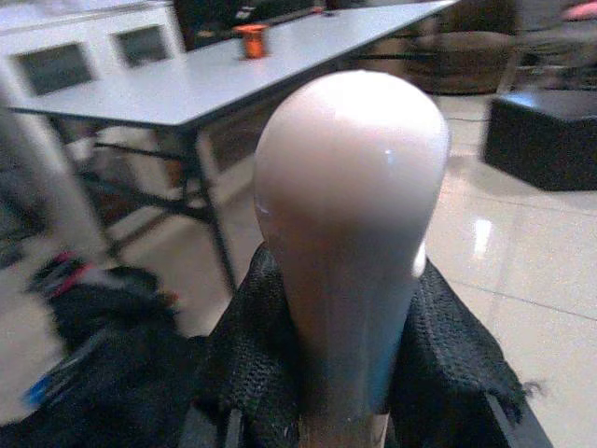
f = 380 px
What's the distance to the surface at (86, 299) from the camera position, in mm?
883 mm from the camera.
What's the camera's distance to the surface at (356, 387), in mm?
The surface at (356, 387) sits about 67 mm away.
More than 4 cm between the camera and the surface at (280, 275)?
Yes
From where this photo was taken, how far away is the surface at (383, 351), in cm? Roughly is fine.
The surface at (383, 351) sits about 6 cm away.
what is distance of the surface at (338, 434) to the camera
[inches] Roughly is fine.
It's about 3 in away.
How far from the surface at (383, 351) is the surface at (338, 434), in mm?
About 23 mm.
